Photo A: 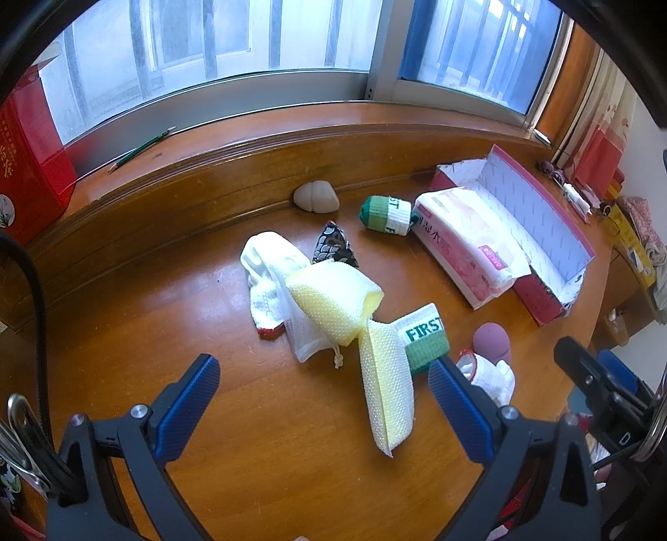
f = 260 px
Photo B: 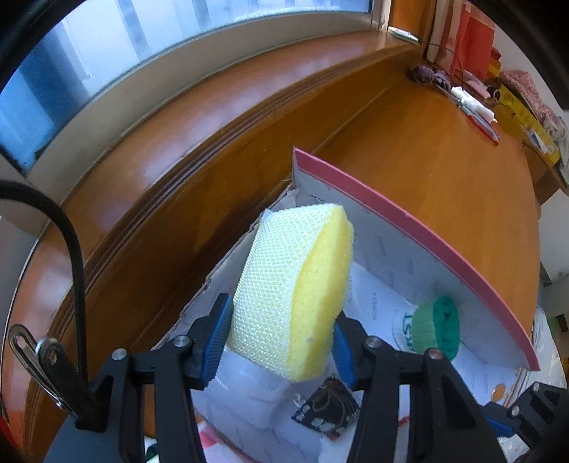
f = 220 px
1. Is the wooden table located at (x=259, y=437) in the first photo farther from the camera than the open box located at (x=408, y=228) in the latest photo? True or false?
true
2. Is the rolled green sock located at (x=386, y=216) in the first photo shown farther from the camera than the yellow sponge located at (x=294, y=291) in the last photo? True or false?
true
